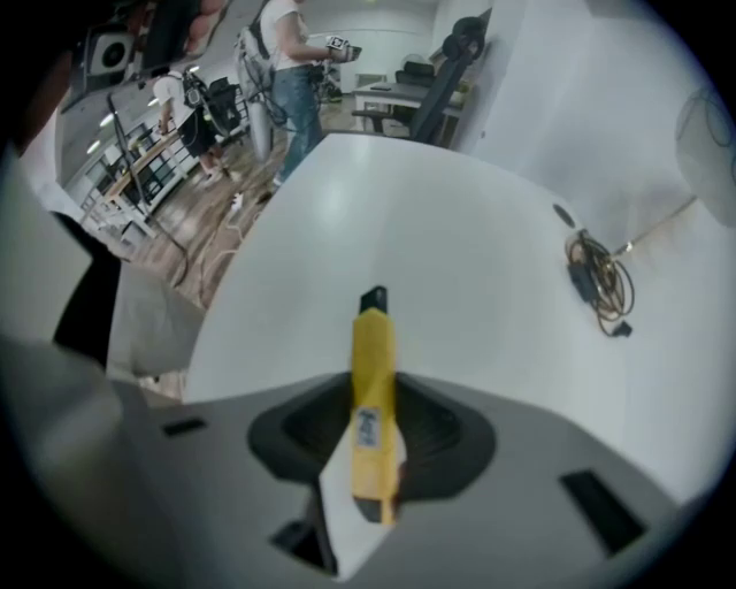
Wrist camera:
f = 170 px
need distance the surface at x=444, y=162 to the yellow utility knife at x=372, y=391
Answer:
35.1 cm
In this image, is the yellow utility knife at x=372, y=391 over 20 cm away from the camera?
Answer:
No
Could you estimate how far the surface at x=444, y=162 is from the camera?
Answer:
25.0 cm
How much distance separates the camera from the surface at x=477, y=343?
Answer:
12.9 cm
Please report the distance between the lens and the surface at x=334, y=360.
Answer:
11.9 cm
Which one is closer to the lens, the surface at x=472, y=220 or the surface at x=267, y=247, in this image?
Answer:
The surface at x=267, y=247
Q: distance between the surface at x=352, y=247 and the surface at x=472, y=220?
Answer:
15.4 cm
Checking: how far is the surface at x=498, y=178 from my camera right now?
Answer:
25.0 cm
